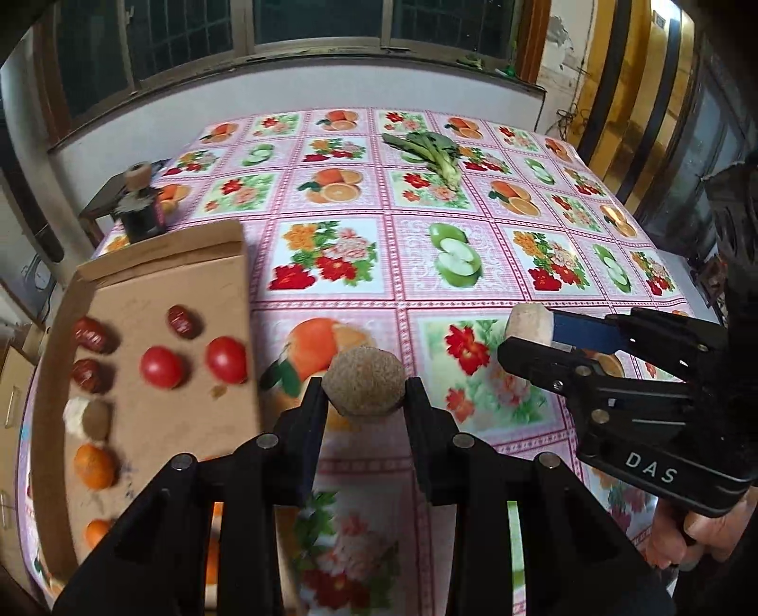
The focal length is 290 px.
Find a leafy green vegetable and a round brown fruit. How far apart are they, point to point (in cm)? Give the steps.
Leafy green vegetable: at (434, 152), depth ≈ 36.1 cm
Round brown fruit: at (364, 386), depth ≈ 10.4 cm
Difference across the image ≈ 27.0 cm
Depth difference = 36.1 − 10.4 = 25.7 cm
Straight-line distance = √(difference across the image² + depth difference²) = √(27.0² + 25.7²) = 37.3 cm
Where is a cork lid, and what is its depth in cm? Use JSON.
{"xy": [138, 177], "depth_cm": 21.5}
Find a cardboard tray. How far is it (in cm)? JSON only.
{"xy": [157, 285], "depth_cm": 22.6}
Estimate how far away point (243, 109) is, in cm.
99.9
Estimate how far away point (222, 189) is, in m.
0.337
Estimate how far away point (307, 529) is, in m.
0.132
